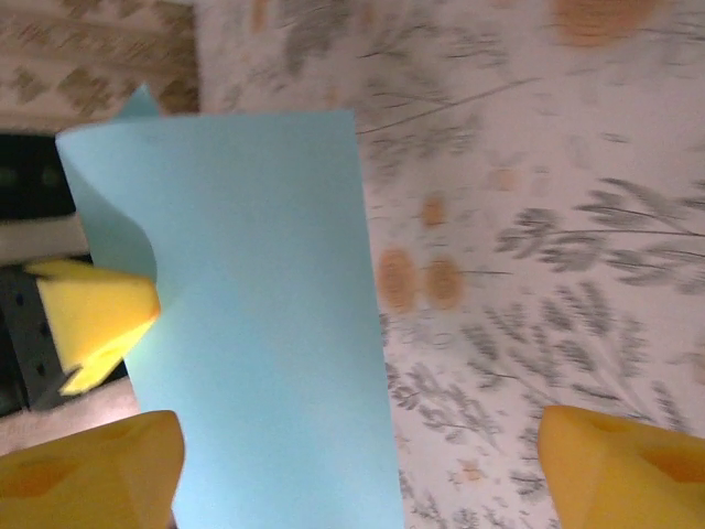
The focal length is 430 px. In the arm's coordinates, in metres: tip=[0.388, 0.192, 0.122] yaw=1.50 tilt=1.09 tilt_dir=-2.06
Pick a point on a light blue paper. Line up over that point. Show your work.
Light blue paper: pixel (243, 204)
Where the gripper would land: (630, 351)
Offset right in the image ≈ -0.066 m
Offset up in the image ≈ 0.052 m
Image right, in the arm's axes = (cos(yaw), sin(yaw)) = (cos(1.50), sin(1.50)) = (0.071, 0.997)
Image up, in the arm's axes = (-sin(yaw), cos(yaw)) = (-0.997, 0.071)
Move = offset right × image right + offset up × image up = -0.066 × (0.071, 0.997) + 0.052 × (-0.997, 0.071) = (-0.057, -0.062) m
Target = tip + move = (0.388, 0.192) + (-0.057, -0.062) = (0.331, 0.130) m
Distance to move = √((-0.057)² + (-0.062)²) = 0.084 m
Already lined up (within 0.02 m)? 0.084 ≥ 0.02, so no
